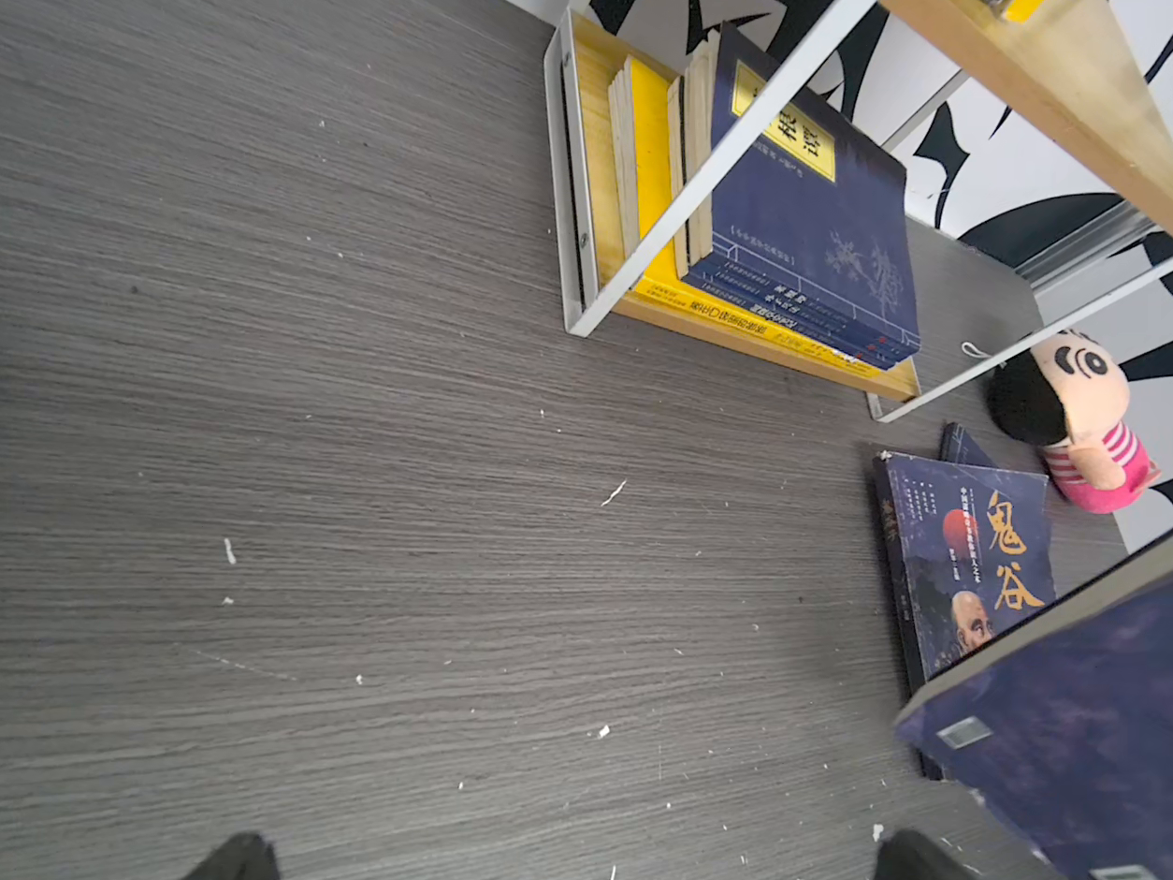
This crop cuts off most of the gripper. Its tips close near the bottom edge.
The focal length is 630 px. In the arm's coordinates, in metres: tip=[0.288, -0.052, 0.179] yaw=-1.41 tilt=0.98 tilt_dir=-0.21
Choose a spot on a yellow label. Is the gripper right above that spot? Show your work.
Yellow label: at (794, 130)
Spot straight below the gripper: (345, 840)
Error right in the picture: about 0.195 m
Error up in the picture: about 0.360 m
Picture right, in the arm's axes = (cos(yaw), sin(yaw)) = (cos(-1.41), sin(-1.41)) = (0.160, -0.987)
Picture up, in the arm's axes = (-sin(yaw), cos(yaw)) = (0.987, 0.160)
Move = error right * picture right + error up * picture up = 0.195 * (0.160, -0.987) + 0.360 * (0.987, 0.160) = (0.387, -0.135) m
Target = tip + move = (0.288, -0.052) + (0.387, -0.135) = (0.675, -0.187) m
Distance to move = sqrt(0.387^2 + (-0.135)^2) = 0.410 m
Lined up (within 0.02 m)? 0.410 >= 0.02, so no
